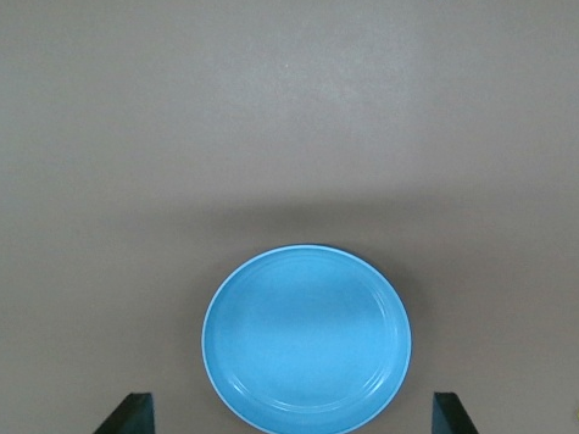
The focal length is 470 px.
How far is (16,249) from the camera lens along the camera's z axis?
47.3 cm

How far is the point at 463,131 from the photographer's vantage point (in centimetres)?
42.4

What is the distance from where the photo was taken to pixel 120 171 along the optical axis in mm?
453

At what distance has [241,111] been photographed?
0.436 metres

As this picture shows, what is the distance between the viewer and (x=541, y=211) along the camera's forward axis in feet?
1.415

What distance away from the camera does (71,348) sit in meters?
0.488

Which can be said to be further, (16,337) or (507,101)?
(16,337)

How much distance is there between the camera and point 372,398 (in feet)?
1.492

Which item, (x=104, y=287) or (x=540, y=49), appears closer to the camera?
(x=540, y=49)

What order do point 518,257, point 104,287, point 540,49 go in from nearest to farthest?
1. point 540,49
2. point 518,257
3. point 104,287

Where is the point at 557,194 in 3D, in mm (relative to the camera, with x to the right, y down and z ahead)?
(253, -22, 428)

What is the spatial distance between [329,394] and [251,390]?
78 millimetres

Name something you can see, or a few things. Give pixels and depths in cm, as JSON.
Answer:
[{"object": "blue plate", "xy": [306, 341], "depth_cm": 46.2}]

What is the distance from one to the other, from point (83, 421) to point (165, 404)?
89 mm

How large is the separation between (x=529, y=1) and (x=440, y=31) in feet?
0.268

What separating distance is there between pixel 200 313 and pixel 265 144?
17.8cm

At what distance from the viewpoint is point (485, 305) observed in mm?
450

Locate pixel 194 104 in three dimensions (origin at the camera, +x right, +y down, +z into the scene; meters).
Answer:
(-0.086, -0.102, 0.437)
